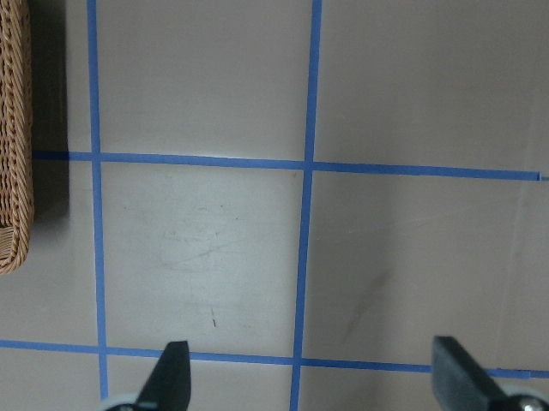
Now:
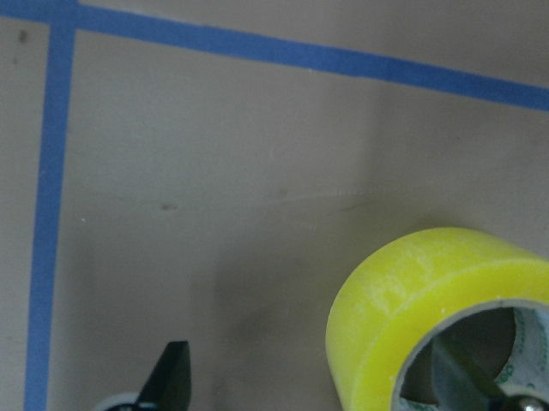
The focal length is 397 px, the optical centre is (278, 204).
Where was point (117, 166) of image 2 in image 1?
[324, 216]
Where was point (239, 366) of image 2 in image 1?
[378, 295]
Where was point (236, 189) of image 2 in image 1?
[372, 221]
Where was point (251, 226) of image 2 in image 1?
[379, 235]
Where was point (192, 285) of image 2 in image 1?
[356, 262]
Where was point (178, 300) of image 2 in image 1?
[351, 269]
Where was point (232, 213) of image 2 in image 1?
[371, 231]
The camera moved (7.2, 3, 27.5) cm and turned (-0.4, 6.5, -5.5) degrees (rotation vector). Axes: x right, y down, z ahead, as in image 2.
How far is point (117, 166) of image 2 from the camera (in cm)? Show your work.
Same point in image 1: (324, 216)
Lens distortion: small
Without the rotation = (324, 216) rotated by (0.4, -6.5, 5.5) degrees = (278, 215)
Disparity in x = 278 - 117 = 161 px
Pixels from centre = 278 - 278 = 0 px
Depth = (focal length × move right - pixels from centre × move ahead) / disparity = (397 × 7.2 - 0 × 27.5) / 161 = (2858.4 - 0) / 161 = 2858.4 / 161 = 17.8 cm
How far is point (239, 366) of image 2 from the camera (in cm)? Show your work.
Same point in image 1: (378, 295)
Lens distortion: small
Without the rotation = (378, 295) rotated by (0.4, -6.5, 5.5) degrees = (322, 297)
Disparity in x = 322 - 239 = 83 px
Pixels from centre = 322 - 278 = 44 px
Depth = (focal length × move right - pixels from centre × move ahead) / disparity = (397 × 7.2 - 44 × 27.5) / 83 = (2858.4 - 1210) / 83 = 1648.4 / 83 = 19.9 cm
